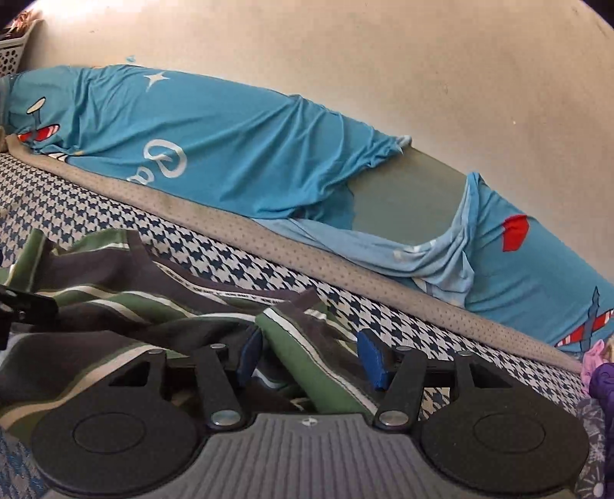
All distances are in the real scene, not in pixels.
distance the spot at (439, 85) to the spot at (238, 61):
297mm
distance the spot at (396, 303) to the spot at (431, 34):
385mm
depth reading for the spot at (361, 274):
320mm
depth to the spot at (439, 85):
317mm
distance the spot at (552, 295) to the spot at (540, 370):
120mm
distance from camera to the spot at (396, 303):
317mm
the spot at (540, 370) camera distance:
311mm
lens-to-spot at (431, 34) distance:
281mm
